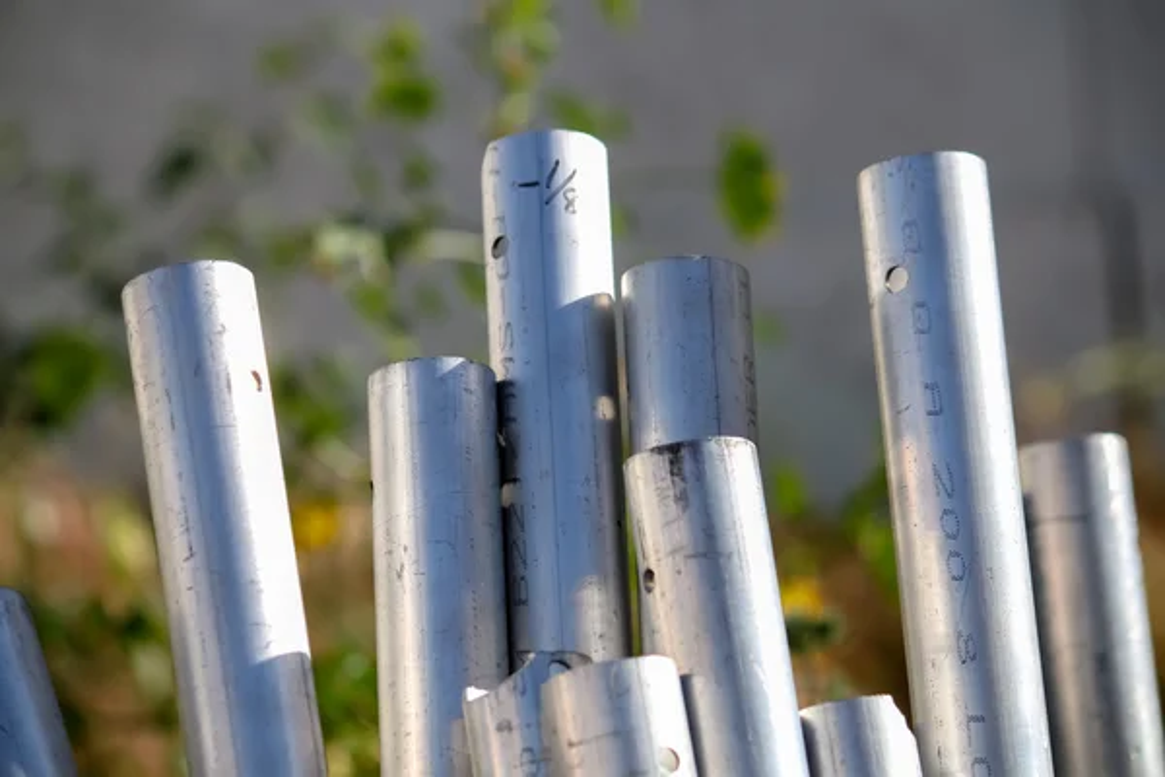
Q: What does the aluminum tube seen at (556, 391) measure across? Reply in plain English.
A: Approximately 0.037 m.
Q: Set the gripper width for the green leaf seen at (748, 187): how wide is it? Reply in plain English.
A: Roughly 0.027 m.
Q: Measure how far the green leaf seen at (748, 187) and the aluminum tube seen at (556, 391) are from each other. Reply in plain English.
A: Roughly 0.384 m in a straight line.
